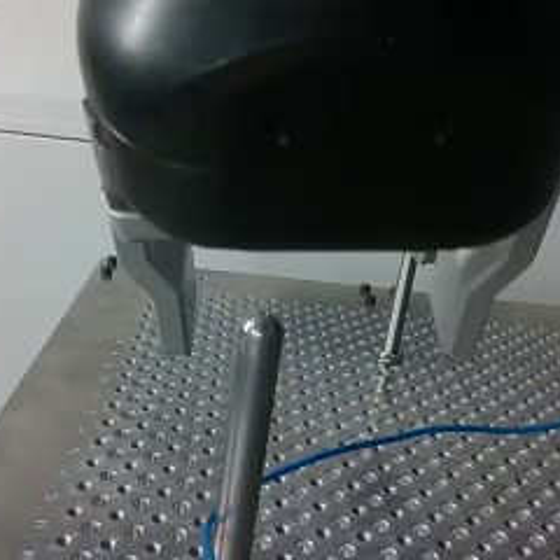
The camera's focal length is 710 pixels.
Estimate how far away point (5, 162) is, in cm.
109.8
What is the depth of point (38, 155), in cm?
109.5
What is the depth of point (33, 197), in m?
1.117
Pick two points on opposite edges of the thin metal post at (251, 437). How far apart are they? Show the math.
Actual size ≈ 1.1 cm
Opposite edges: (227, 434), (266, 440)
Size in the image = √((266 - 227)² + (440 - 434)²) = 39 px
